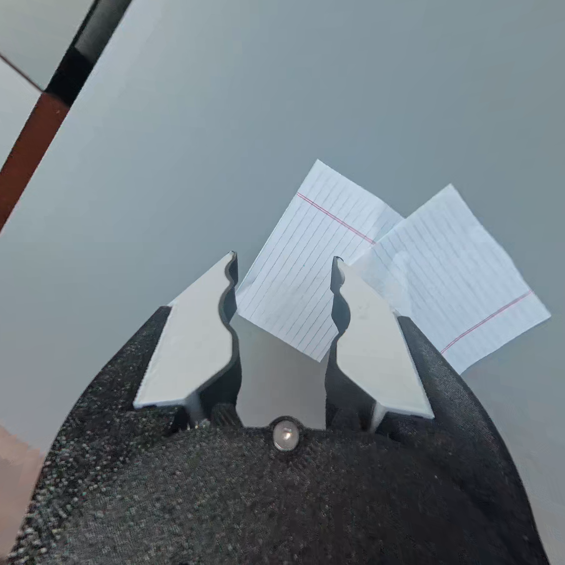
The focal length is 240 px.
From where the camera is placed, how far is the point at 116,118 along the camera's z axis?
167mm

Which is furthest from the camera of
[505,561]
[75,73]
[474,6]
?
[75,73]

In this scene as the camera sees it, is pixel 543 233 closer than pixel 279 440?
No

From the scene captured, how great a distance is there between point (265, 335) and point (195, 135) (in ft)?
0.512

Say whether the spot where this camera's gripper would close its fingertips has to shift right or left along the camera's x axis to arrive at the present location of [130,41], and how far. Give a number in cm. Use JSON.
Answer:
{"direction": "left", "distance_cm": 10.1}

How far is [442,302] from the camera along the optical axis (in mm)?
180

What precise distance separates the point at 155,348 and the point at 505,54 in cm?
25.5

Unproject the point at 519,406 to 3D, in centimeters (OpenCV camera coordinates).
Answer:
(19.3, 10.1, 19.3)

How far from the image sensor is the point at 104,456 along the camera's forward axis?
5.1 centimetres

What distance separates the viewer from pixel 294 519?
0.041 m

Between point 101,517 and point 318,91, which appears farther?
point 318,91

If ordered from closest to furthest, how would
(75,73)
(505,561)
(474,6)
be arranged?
(505,561), (474,6), (75,73)

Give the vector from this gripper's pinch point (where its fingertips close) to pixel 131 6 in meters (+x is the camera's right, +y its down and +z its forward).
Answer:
(-0.098, -0.164, 0.001)

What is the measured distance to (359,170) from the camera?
0.544 ft

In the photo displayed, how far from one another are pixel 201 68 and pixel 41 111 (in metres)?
0.120

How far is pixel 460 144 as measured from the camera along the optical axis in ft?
0.523

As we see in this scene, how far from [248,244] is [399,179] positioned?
11.7cm

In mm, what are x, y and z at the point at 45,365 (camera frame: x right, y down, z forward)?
(-208, 73, 209)

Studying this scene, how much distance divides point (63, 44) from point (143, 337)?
8.65 inches

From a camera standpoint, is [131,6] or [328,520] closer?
[328,520]

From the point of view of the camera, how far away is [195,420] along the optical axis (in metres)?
0.066

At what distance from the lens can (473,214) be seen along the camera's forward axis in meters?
0.167

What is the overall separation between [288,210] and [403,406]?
0.143 meters

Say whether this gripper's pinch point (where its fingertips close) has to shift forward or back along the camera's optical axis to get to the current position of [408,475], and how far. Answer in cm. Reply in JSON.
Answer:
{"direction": "back", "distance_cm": 10.7}

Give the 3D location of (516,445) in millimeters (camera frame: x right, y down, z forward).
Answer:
(197, 137, 200)

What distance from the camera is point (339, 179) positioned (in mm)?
168

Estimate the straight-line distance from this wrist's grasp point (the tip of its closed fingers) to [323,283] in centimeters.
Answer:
4.6
